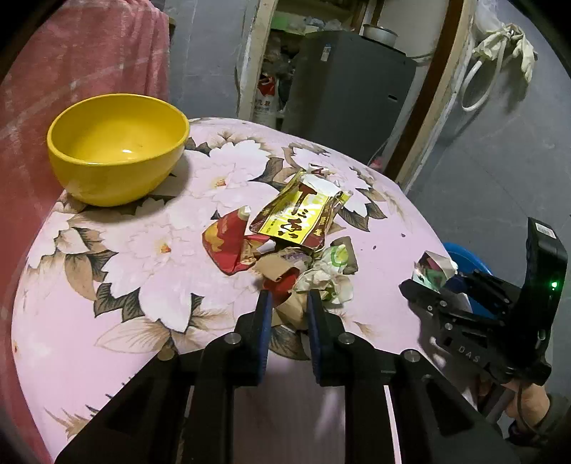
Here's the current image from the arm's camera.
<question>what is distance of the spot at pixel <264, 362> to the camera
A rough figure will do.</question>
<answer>It's 3 in away.</answer>
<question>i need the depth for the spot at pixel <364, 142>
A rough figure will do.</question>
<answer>42 in from the camera.</answer>
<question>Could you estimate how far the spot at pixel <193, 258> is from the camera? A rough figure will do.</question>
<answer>Somewhere near 6 in.</answer>
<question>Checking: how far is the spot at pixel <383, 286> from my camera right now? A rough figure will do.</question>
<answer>7 in or so.</answer>
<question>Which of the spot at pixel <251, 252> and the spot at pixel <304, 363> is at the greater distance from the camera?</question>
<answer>The spot at pixel <251, 252> is farther.</answer>
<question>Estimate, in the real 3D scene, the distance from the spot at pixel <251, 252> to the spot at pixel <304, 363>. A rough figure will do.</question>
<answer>approx 3 in</answer>
